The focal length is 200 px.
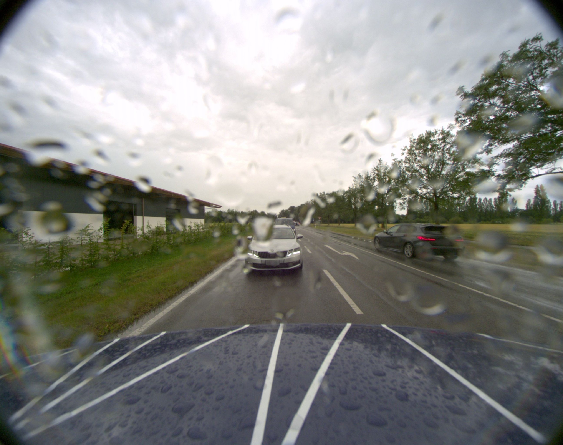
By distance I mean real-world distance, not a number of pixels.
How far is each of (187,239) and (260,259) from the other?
1225 centimetres

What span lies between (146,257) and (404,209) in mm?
29853

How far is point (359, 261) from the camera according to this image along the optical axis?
7852 mm

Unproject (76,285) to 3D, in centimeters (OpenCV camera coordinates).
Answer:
(-661, 195, 635)

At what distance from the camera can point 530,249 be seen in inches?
469

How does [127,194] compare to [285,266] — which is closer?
[285,266]

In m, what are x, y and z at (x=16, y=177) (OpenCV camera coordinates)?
(-23.65, -4.19, 17.58)

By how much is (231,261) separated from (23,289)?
5959 millimetres

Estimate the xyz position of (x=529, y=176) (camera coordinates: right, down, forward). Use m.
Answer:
(16.57, -3.20, 13.28)

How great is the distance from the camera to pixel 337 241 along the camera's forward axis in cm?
1552

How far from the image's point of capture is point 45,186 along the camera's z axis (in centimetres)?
1975

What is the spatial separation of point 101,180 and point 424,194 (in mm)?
41362

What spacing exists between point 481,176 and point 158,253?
79.1 ft

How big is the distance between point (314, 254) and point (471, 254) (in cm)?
561

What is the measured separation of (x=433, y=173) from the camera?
20.7m

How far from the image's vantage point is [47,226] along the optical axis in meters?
19.9

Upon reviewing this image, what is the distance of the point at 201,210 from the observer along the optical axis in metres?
57.5

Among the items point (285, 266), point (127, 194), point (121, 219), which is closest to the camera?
point (285, 266)

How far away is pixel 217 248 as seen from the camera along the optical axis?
14.3 metres

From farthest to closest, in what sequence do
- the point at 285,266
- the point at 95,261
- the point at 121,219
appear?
the point at 121,219
the point at 95,261
the point at 285,266

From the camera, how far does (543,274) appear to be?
6.07m

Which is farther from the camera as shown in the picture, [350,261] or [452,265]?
[350,261]

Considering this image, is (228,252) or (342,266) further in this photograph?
(228,252)
